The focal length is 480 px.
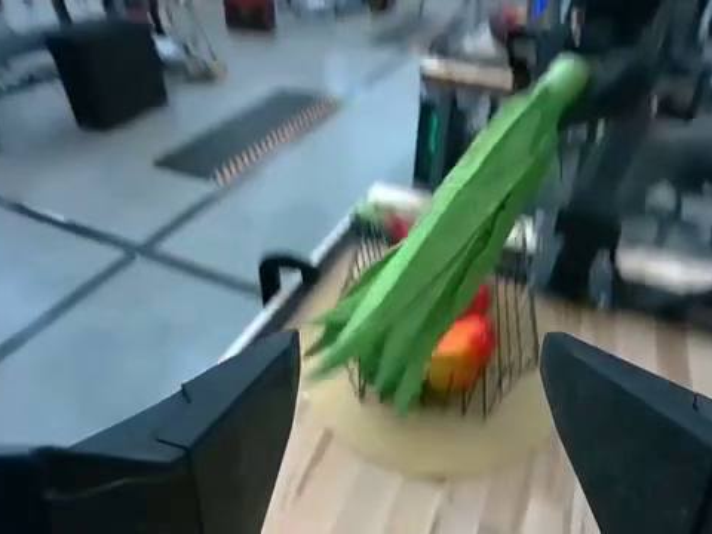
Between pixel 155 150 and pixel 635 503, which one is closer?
pixel 635 503

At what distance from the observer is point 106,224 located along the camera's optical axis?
2351mm

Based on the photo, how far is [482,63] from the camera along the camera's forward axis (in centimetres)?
171.1

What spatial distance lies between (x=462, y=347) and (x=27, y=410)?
1563mm

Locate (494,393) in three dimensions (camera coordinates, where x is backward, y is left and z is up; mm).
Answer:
(-588, -174, -158)

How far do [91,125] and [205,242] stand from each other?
1.54m

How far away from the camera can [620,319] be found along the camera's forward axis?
69.3cm

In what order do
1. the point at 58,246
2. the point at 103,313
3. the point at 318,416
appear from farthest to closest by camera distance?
the point at 58,246
the point at 103,313
the point at 318,416

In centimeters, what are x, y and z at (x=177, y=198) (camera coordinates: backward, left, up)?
(-254.5, 91.9, 35.6)

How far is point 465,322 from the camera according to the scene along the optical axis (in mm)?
573

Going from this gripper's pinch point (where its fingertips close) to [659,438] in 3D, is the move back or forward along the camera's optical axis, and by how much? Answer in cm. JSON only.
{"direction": "back", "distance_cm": 4.3}

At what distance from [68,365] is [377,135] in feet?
7.22

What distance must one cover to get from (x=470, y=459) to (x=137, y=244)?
81.05 inches

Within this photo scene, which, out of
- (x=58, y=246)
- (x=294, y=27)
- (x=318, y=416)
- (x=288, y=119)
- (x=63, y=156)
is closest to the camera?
(x=318, y=416)

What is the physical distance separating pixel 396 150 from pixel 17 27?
2.37m

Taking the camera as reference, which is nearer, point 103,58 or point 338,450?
point 338,450

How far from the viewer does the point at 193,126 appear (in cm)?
322.4

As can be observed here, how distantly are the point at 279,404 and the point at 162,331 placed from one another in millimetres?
1864

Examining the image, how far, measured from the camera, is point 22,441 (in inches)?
57.48

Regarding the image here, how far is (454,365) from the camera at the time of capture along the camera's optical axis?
53.6 cm

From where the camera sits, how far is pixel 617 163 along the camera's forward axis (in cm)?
62.5

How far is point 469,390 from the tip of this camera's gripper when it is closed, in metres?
0.51

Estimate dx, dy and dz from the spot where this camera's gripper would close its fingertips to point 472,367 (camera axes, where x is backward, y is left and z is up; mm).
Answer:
(-441, -118, -96)

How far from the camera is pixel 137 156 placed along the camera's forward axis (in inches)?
113.46

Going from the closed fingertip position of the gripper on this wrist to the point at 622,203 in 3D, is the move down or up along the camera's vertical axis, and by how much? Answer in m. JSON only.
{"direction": "up", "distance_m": 0.106}

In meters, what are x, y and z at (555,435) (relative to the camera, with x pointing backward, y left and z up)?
(-0.545, -0.234, -0.198)

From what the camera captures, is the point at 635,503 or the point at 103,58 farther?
the point at 103,58
